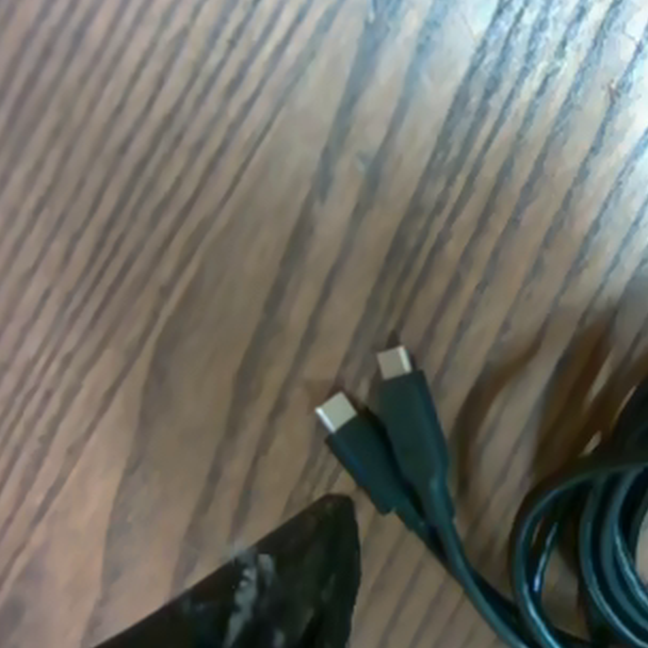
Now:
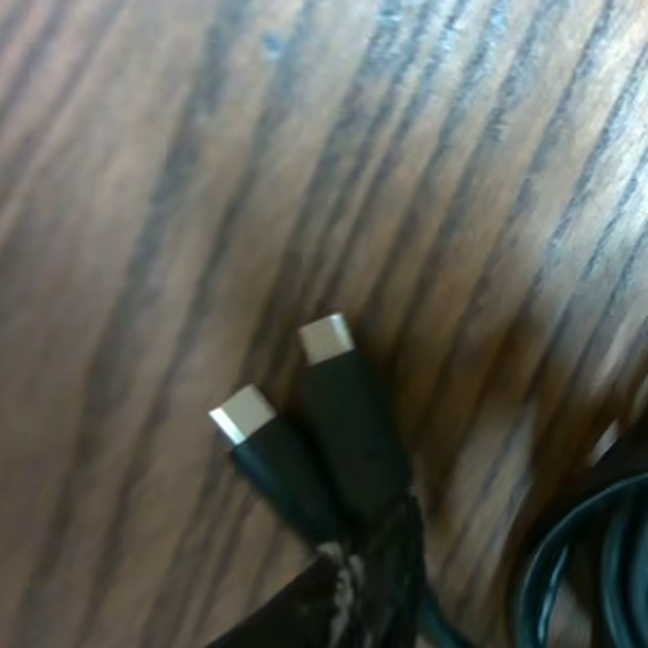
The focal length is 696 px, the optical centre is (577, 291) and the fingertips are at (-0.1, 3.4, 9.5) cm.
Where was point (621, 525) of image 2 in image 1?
[593, 507]
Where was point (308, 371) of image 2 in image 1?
[380, 384]
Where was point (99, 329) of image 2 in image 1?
[244, 348]
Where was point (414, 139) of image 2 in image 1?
[460, 225]
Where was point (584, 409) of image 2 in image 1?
[578, 418]
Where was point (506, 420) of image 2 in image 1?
[519, 424]
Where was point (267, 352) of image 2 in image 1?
[354, 368]
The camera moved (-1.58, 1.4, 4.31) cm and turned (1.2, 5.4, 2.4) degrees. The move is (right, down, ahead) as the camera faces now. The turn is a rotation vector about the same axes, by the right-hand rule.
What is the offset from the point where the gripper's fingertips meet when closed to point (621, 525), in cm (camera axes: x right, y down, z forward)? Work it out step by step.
In image 1: (593, 507)
Lens distortion: small
With the camera's turn undone = (593, 507) rotated by (-1.2, -5.4, -2.4) degrees = (537, 524)
Disparity in x = 537 - 621 = -84 px
Pixels from centre = 537 - 577 = -40 px
Depth = (focal length * move right - pixels from centre * move ahead) / disparity = (696 * (-1.58) - (-40) * 4.31) / (-84) = (-1099.68 - (-172.4)) / (-84) = -927.28 / (-84) = 11.0 cm
Right of the camera = (x - centre x) * depth / focal length = (621 - 577) * 11.0 / 696 = 0.7 cm
Down from the camera = (y - centre y) * depth / focal length = (525 - 291) * 11.0 / 696 = 3.7 cm
From the fingertips = (right, down, depth) - fingertips = (0.7, 3.7, 11.0) - (-0.1, 3.4, 9.5) = (0.8, 0.3, 1.5) cm
Is that point where the fingertips would close? maybe
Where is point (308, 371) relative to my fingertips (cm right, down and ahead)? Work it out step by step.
In image 1: (380, 384)
Lens distortion: small
With the camera's turn undone = (380, 384) rotated by (-1.2, -5.4, -2.4) degrees = (311, 412)
Disparity in y = 412 - 371 = 41 px
Pixels from centre = 412 - 291 = 121 px
Depth = (focal length * move down - pixels from centre * move ahead) / disparity = (696 * 1.4 - 121 * 4.31) / 41 = (974.4 - 521.51) / 41 = 452.89 / 41 = 11.0 cm
Right of the camera = (x - centre x) * depth / focal length = (308 - 577) * 11.0 / 696 = -4.3 cm
Down from the camera = (y - centre y) * depth / focal length = (371 - 291) * 11.0 / 696 = 1.3 cm
From the fingertips = (right, down, depth) - fingertips = (-4.3, 1.3, 11.0) - (-0.1, 3.4, 9.5) = (-4.2, -2.1, 1.5) cm
Is that point where the fingertips would close? no
